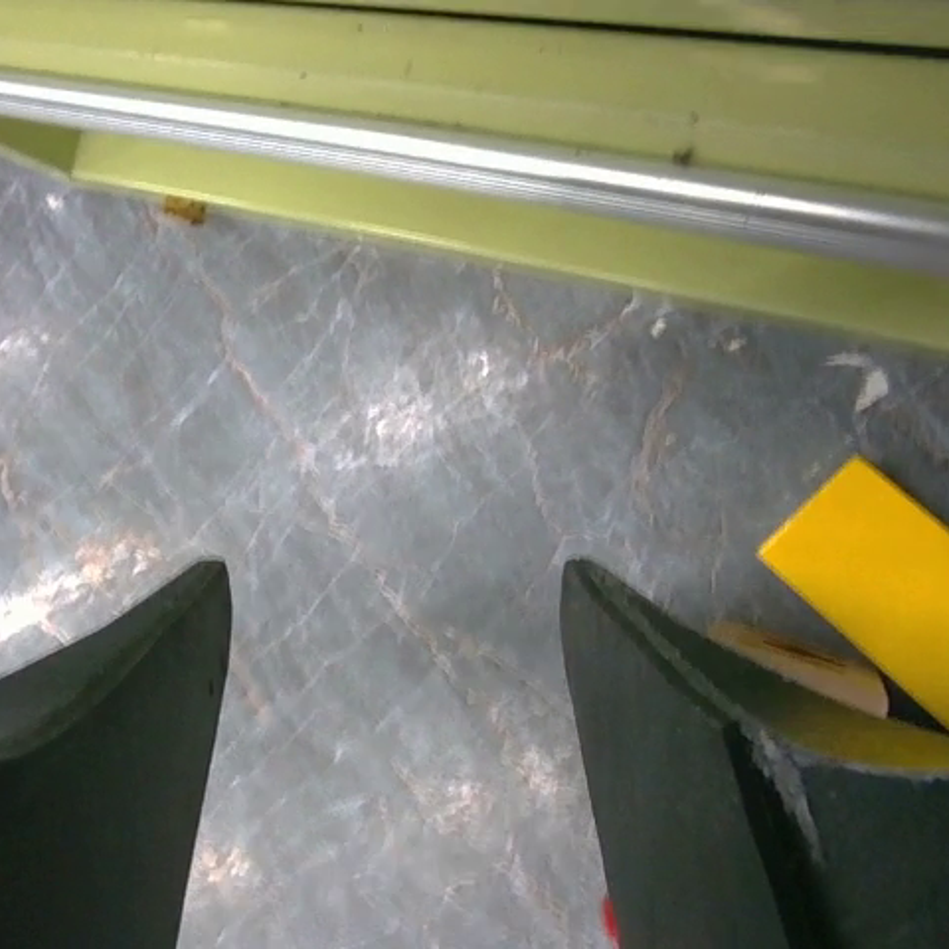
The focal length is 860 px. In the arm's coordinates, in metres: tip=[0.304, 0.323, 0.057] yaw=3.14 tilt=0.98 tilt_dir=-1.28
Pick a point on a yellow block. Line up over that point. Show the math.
Yellow block: pixel (946, 623)
Where the gripper would land: (480, 558)
Offset right in the image ≈ 0.088 m
Offset up in the image ≈ -0.008 m
Image right, in the arm's axes = (cos(yaw), sin(yaw)) = (cos(3.14), sin(3.14)) = (-1.000, 0.002)
Image up, in the arm's axes = (-sin(yaw), cos(yaw)) = (-0.002, -1.000)
Move = offset right * image right + offset up * image up = 0.088 * (-1.000, 0.002) + (-0.008) * (-0.002, -1.000) = (-0.088, 0.008) m
New position = tip + move = (0.304, 0.323) + (-0.088, 0.008) = (0.216, 0.331) m
Distance to move = sqrt((-0.088)^2 + 0.008^2) = 0.088 m
Lined up to begin with (within 0.02 m)? 0.088 >= 0.02, so no
